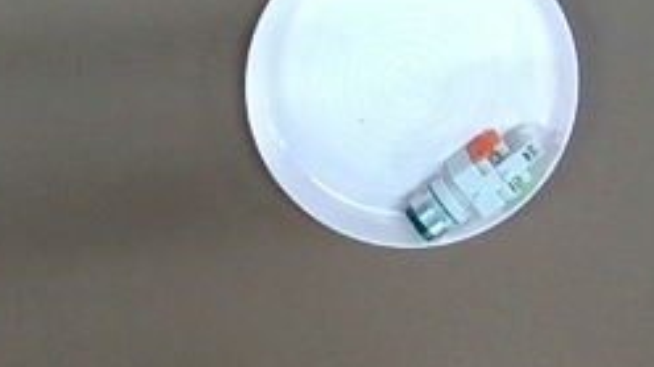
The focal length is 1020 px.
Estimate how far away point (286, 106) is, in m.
0.584
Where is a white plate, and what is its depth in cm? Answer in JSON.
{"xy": [415, 35], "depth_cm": 57.7}
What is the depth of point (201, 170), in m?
0.595
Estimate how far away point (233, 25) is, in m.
0.581
